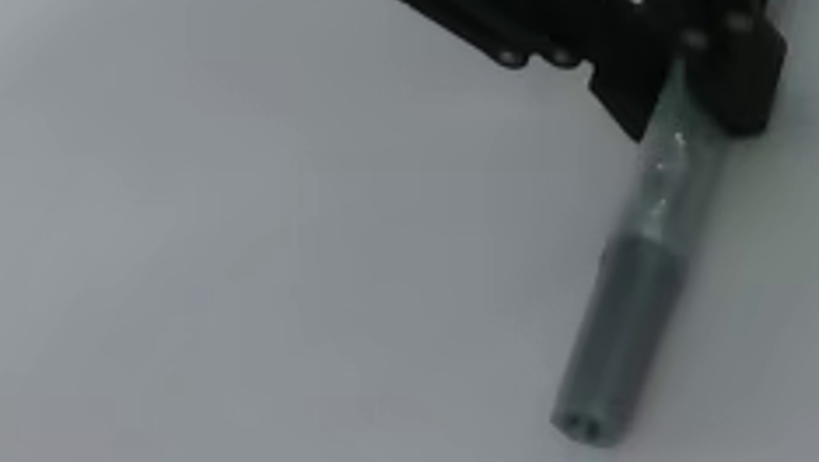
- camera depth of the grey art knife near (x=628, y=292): 32.6 cm
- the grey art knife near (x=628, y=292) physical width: 1.3 cm
